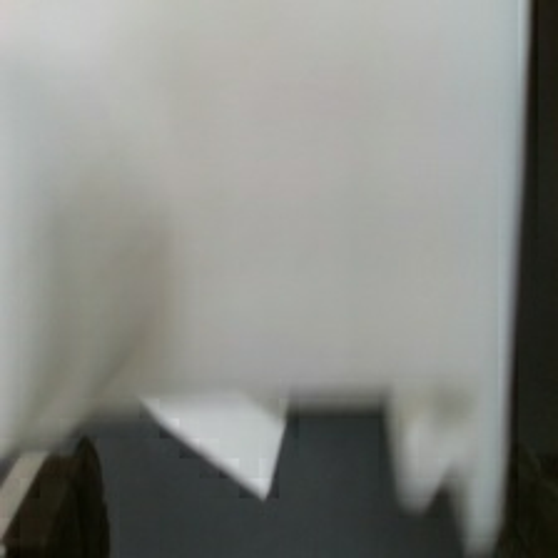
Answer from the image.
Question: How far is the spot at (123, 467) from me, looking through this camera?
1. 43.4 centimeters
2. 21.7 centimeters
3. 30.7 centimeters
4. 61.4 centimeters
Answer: 2. 21.7 centimeters

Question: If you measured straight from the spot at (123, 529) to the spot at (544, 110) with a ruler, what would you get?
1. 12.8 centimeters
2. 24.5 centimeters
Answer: 2. 24.5 centimeters

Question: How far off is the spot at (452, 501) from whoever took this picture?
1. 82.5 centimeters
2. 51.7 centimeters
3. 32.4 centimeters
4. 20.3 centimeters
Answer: 4. 20.3 centimeters

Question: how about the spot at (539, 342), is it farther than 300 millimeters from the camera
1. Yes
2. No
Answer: 2. No

